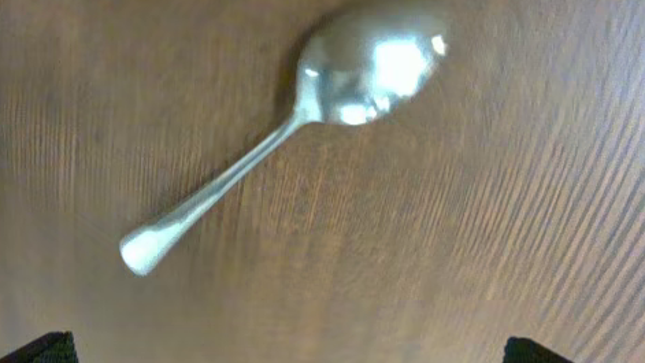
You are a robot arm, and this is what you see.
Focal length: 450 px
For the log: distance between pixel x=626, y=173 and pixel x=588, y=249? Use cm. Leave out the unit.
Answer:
3.3
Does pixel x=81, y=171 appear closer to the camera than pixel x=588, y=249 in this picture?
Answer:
no
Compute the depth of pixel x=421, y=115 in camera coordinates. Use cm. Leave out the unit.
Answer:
18.7
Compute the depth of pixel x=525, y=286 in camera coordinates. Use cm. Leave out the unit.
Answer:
19.6
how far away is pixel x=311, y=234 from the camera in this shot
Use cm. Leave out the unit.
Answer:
20.6
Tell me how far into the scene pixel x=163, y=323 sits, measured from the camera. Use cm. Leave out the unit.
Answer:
23.1
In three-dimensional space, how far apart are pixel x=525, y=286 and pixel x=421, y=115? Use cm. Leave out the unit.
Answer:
8.6
